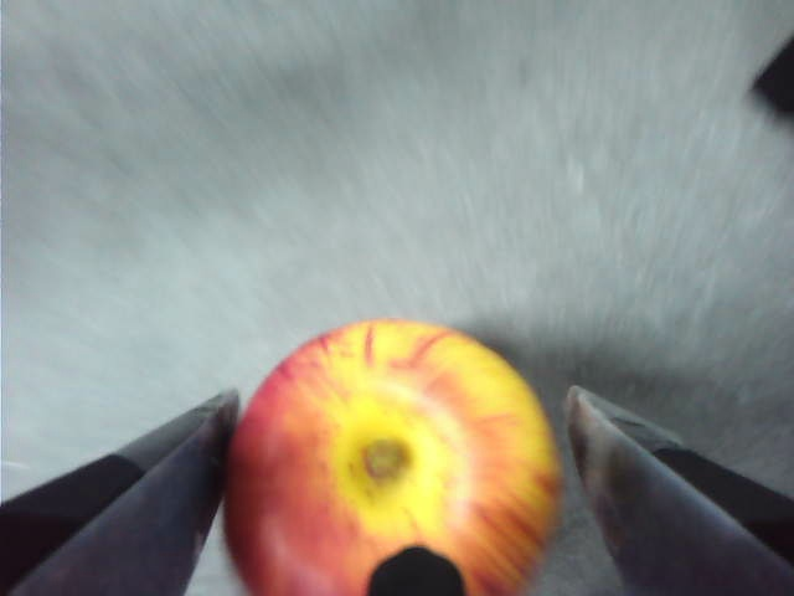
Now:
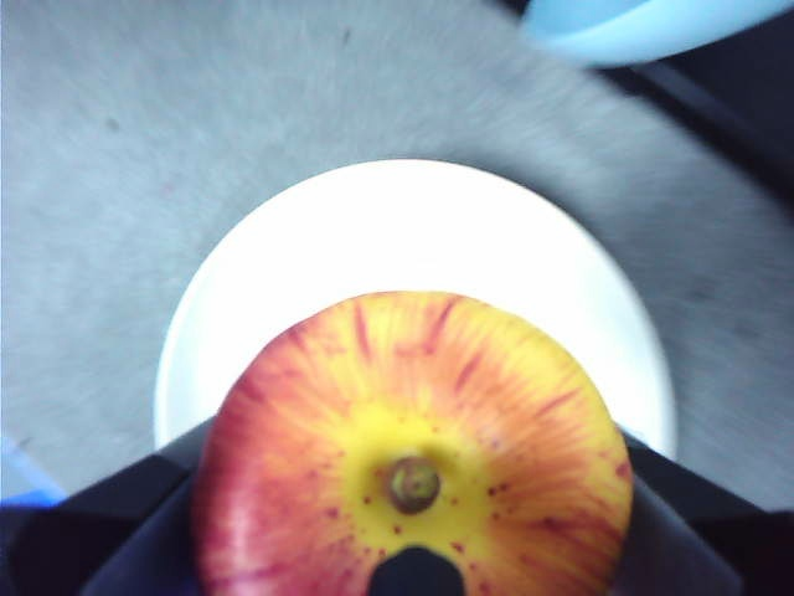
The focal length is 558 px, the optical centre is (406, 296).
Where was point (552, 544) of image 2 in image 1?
moved
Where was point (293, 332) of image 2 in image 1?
moved
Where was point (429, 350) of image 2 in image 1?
moved
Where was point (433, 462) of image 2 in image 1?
moved
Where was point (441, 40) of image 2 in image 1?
out of view
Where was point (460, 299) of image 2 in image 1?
moved
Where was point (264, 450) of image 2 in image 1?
moved
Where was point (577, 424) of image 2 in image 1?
moved
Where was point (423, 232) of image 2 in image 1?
out of view
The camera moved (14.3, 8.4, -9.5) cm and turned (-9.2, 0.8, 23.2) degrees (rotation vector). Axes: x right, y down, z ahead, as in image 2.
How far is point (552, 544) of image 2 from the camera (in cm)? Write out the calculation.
In image 1: it moved, so can't triangulate
Depth: about 8.2 cm
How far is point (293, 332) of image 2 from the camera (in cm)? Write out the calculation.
In image 1: it moved, so can't triangulate
Depth: about 9.4 cm
